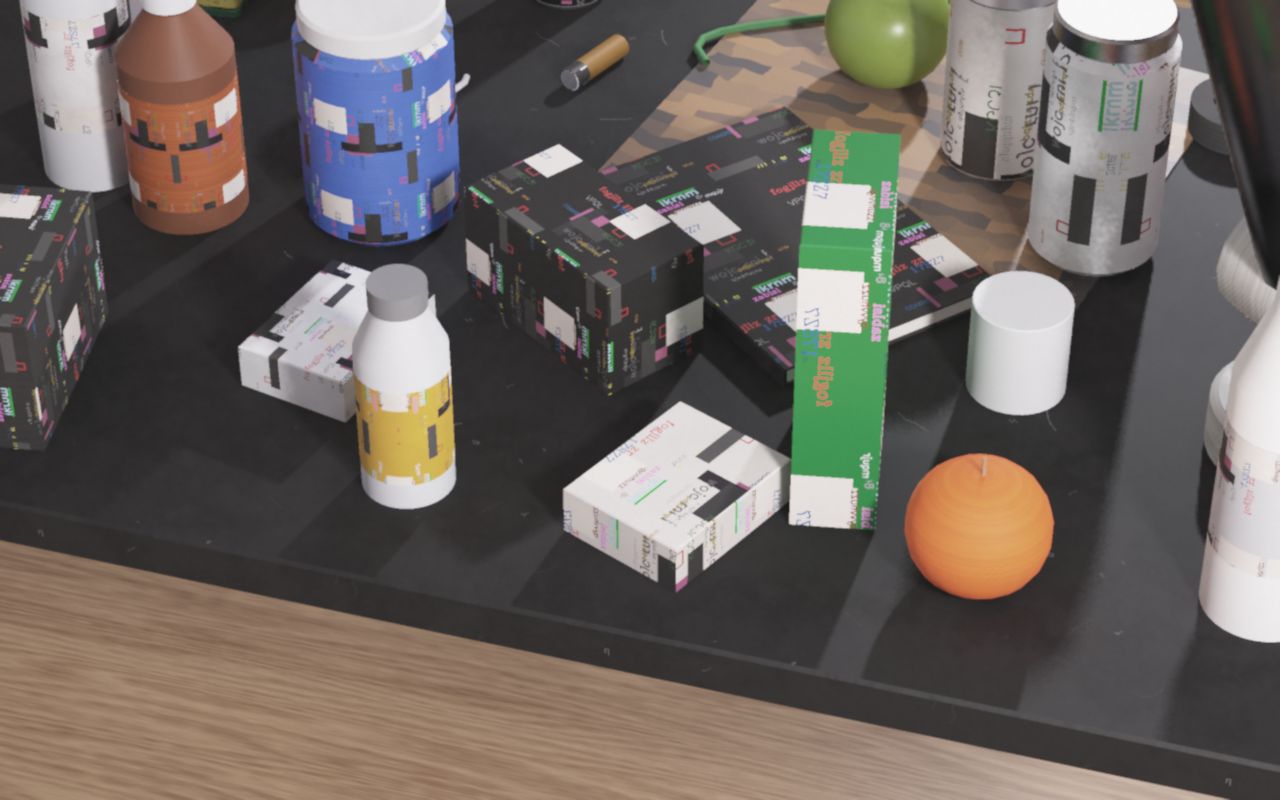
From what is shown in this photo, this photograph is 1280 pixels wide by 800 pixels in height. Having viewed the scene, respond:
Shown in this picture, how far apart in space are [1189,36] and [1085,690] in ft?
1.94

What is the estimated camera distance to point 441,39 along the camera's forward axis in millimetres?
1671

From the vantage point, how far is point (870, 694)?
1.46m

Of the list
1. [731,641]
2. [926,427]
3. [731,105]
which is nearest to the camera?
[731,641]

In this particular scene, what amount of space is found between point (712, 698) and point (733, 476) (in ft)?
2.82

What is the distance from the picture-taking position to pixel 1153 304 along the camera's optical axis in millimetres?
1684

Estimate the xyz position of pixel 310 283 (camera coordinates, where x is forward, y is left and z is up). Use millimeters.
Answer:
(1655, 177, 63)

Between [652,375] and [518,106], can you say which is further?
[518,106]

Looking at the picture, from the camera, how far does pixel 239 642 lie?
2.42 metres

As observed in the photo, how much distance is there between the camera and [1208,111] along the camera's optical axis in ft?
5.89

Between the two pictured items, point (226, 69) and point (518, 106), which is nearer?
point (226, 69)

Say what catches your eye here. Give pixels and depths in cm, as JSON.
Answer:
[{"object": "cylinder", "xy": [1019, 342], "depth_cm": 157.9}, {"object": "jar", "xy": [377, 117], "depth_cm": 166.7}]

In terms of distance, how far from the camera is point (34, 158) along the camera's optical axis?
1798mm

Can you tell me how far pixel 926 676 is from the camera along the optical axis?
1.46m

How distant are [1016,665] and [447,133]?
1.522 feet

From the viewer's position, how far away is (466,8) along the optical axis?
192.7 cm

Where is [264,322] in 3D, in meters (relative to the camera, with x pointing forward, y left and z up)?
(1.630, 0.199, 0.041)

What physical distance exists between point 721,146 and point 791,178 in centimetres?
5.1
